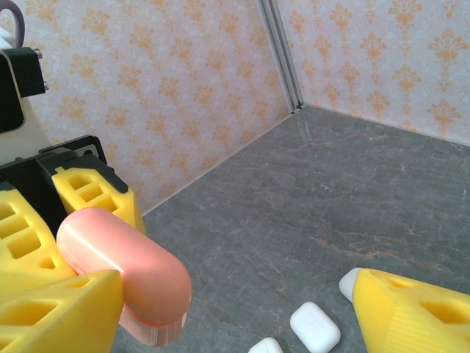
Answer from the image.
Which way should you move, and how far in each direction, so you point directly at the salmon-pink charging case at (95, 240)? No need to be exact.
left 2 inches, up 0 inches
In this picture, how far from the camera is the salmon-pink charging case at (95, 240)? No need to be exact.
4 inches
